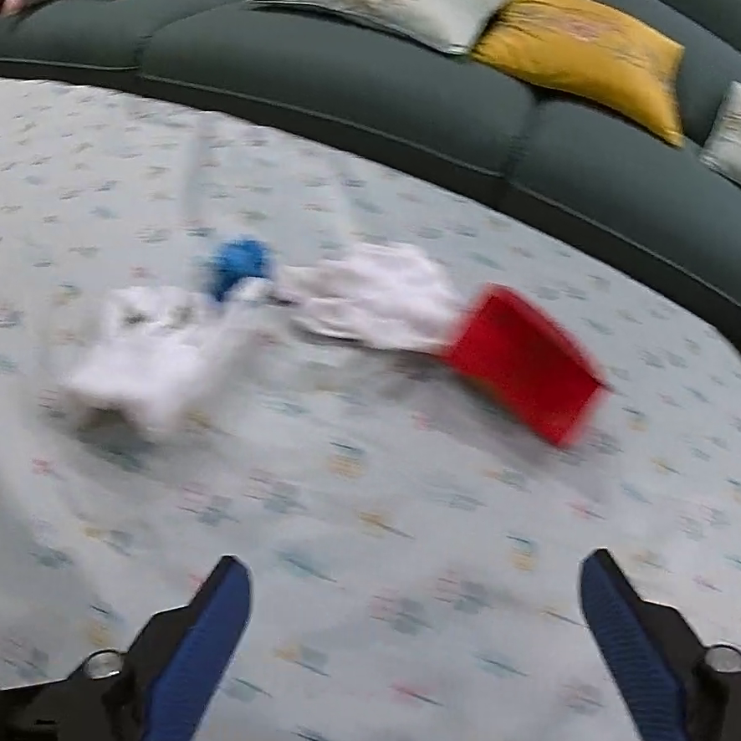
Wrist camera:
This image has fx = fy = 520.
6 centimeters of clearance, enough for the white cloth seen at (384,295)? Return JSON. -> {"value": false}
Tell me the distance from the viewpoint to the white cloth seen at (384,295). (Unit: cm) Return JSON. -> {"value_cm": 28.6}
